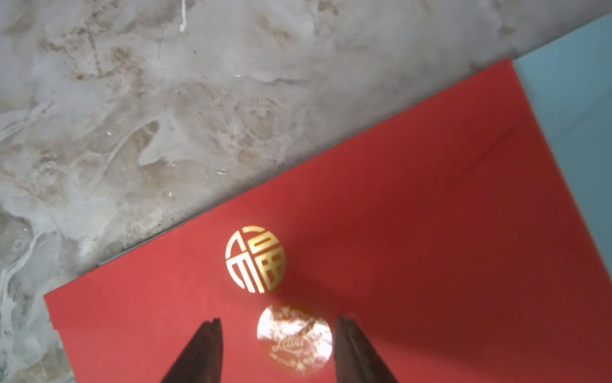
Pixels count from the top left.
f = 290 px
Looking through the camera, the point at column 149, row 22 is about 11.6 centimeters away.
The segment joining the point at column 119, row 160 and the point at column 149, row 22 has a length of 6.1 centimeters.
The distance between the lens and the point at column 39, row 60 is 12.4 centimeters.
Relative to the camera, the point at column 285, row 177 sits at a depth of 11.3 centimeters.
The scene depth at the point at column 84, row 84 is 12.4 centimeters.
The point at column 265, row 20 is at a depth of 11.2 centimeters.
The point at column 270, row 147 has a depth from the camera of 12.2 centimeters.
